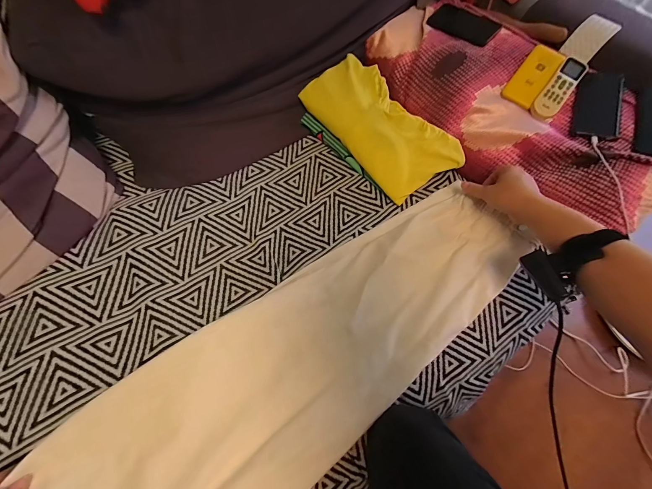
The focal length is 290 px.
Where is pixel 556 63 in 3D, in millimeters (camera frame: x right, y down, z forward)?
(479, -376, 598)

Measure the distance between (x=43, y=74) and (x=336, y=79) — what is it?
20.64 inches

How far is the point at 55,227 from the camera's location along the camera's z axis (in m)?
0.523

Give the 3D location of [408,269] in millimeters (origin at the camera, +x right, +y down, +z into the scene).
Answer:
(147, 45, 516)

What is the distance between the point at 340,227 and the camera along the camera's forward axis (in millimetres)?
607

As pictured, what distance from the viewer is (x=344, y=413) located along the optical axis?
1.448 feet

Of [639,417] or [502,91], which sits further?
[639,417]

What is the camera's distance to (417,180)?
59.3cm

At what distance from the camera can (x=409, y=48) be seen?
68.7cm

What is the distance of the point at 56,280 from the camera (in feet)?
1.672

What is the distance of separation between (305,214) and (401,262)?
231 millimetres

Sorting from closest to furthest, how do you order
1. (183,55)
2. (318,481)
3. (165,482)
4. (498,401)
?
(165,482) → (318,481) → (183,55) → (498,401)

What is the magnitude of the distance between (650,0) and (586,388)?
2401 millimetres

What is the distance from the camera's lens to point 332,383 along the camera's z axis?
451 mm

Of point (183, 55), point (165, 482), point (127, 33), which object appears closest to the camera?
point (165, 482)

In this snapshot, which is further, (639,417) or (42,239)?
(639,417)

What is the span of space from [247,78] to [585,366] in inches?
48.82

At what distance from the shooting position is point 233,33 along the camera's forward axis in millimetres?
568

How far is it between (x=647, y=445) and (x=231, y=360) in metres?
1.119

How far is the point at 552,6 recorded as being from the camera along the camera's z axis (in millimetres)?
661

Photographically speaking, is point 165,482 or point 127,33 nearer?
point 165,482

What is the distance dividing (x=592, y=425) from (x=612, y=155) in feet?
2.557

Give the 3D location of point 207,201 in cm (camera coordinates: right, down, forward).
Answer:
(-25.7, -9.3, 62.3)
